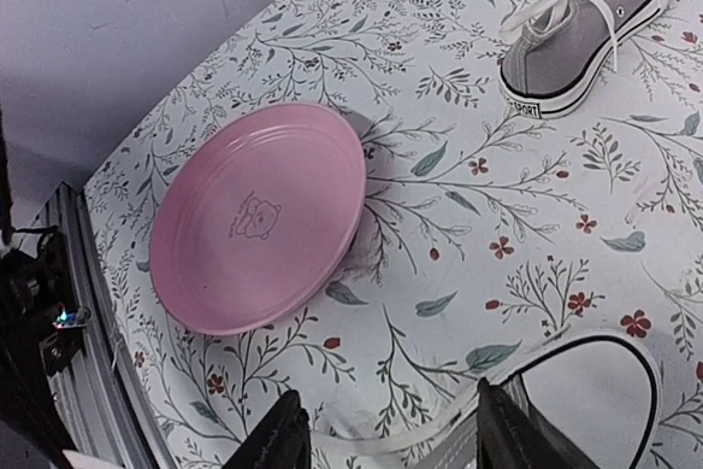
Which way should the shoe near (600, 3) be pushed to move it toward the nearest side edge of the photo, right or left?

right

To tow the shoe toward the nearer side edge of the picture, do you pull it right?

yes

